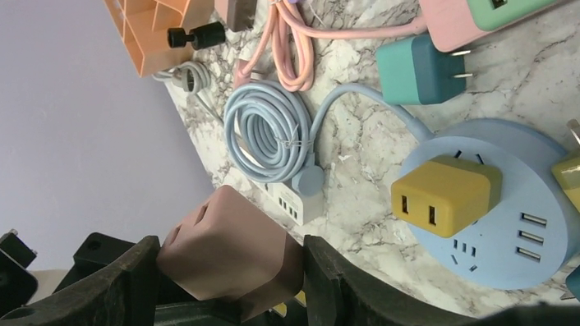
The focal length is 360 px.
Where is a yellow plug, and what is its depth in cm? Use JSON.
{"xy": [444, 194], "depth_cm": 18.6}
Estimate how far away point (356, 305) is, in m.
0.079
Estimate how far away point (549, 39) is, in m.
0.175
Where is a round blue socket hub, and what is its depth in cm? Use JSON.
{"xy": [513, 249], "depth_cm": 20.9}
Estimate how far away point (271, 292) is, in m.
0.132
